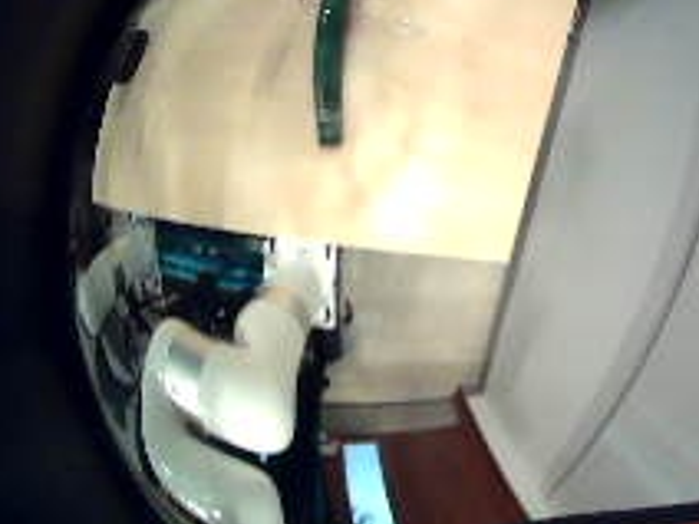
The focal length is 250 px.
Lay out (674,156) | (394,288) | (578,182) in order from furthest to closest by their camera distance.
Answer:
(394,288) > (578,182) > (674,156)

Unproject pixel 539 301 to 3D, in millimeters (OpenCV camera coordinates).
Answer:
(757, 194, 829)

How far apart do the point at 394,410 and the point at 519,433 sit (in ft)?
2.563

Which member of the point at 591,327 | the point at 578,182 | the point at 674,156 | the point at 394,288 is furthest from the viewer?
the point at 394,288

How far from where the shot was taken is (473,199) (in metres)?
0.372

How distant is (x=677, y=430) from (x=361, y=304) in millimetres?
1307

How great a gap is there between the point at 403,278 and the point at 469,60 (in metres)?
0.994

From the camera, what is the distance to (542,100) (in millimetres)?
283

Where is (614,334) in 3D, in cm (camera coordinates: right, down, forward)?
(71.8, 25.7, 41.9)

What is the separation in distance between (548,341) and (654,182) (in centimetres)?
74.1

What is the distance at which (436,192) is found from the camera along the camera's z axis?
14.92 inches

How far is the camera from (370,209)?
40.5 cm

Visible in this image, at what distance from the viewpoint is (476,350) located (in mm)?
1328

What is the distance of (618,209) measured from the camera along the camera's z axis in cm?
41.3

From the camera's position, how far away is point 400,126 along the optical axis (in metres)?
0.352

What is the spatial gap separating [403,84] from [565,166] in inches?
33.27

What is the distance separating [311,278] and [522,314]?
99.1cm

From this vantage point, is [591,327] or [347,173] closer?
[347,173]

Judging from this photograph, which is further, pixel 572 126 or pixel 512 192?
pixel 572 126

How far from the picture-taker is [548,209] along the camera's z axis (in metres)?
0.785

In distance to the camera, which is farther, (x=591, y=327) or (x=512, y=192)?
(x=591, y=327)

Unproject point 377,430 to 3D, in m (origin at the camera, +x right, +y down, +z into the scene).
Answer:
(0.046, 0.963, 1.387)

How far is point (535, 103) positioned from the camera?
11.37 inches
